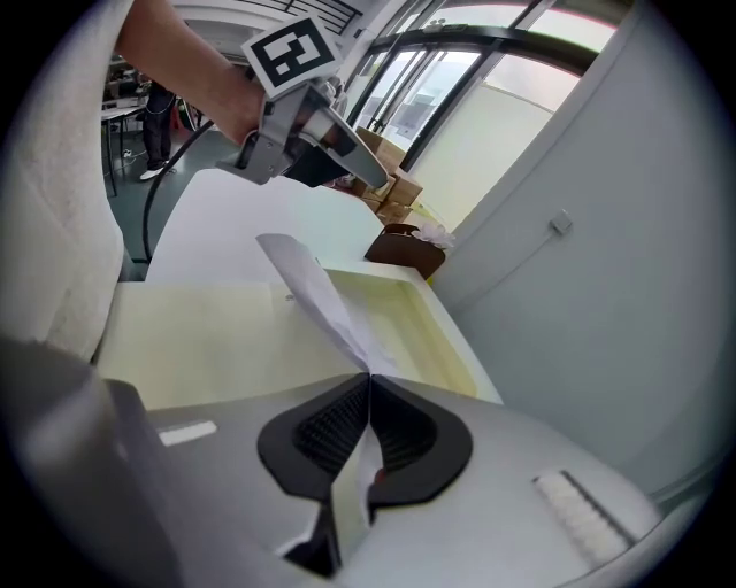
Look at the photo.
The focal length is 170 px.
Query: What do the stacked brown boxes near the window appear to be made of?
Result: They appear to be made of cardboard.
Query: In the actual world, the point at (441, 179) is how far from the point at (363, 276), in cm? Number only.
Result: 143.3
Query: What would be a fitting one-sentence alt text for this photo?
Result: A fisheye view from a gripper pinching a thin white sheet over a pale table and tray, with a person's arm and a second gripper ahead.
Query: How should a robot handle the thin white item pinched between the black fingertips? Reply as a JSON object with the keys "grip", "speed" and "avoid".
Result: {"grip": "light pinch", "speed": "slow", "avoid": "creasing or tearing it"}
